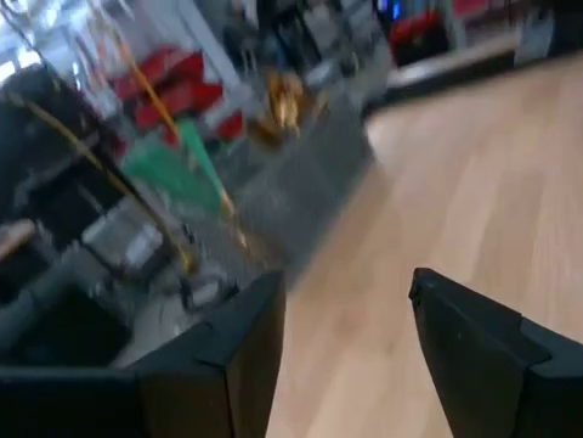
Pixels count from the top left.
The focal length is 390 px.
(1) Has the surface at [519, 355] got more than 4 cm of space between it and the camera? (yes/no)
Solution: yes
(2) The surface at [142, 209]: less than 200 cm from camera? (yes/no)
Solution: no
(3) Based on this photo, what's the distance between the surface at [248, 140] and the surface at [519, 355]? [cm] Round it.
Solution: 49 cm
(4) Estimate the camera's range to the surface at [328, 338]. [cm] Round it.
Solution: 38 cm
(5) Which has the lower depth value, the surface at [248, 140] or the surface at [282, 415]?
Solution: the surface at [282, 415]
